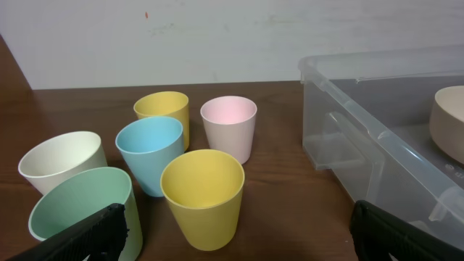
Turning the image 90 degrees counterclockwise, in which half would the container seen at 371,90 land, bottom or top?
Top.
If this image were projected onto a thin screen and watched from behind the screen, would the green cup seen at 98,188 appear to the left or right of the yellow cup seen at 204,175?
Right.
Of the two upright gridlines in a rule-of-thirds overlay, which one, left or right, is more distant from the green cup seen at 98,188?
Right.
